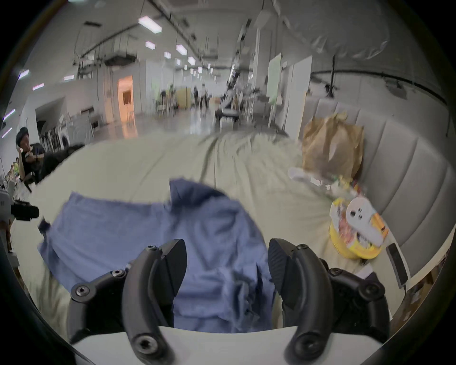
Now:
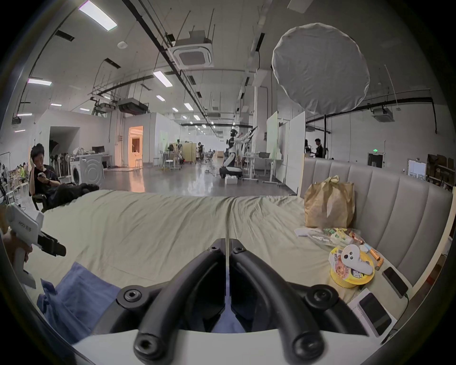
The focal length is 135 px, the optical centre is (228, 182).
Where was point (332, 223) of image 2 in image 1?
[334, 170]
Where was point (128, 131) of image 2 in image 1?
[117, 85]
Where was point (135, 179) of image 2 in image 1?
[128, 132]
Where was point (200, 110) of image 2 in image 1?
[195, 53]
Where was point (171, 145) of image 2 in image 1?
[163, 92]
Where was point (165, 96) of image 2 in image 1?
[155, 41]
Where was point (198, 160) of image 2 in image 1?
[194, 106]
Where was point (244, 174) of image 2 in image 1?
[242, 118]
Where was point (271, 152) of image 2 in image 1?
[271, 96]
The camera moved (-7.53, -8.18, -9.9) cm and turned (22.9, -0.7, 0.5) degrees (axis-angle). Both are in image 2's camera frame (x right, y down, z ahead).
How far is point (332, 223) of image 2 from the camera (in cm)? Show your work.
Same point in image 1: (334, 170)
Lens distortion: too large to triangulate
Depth ≈ 49.2 cm
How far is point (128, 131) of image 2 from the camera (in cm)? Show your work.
Same point in image 1: (117, 85)
Lens distortion: too large to triangulate
Depth ≈ 570.1 cm
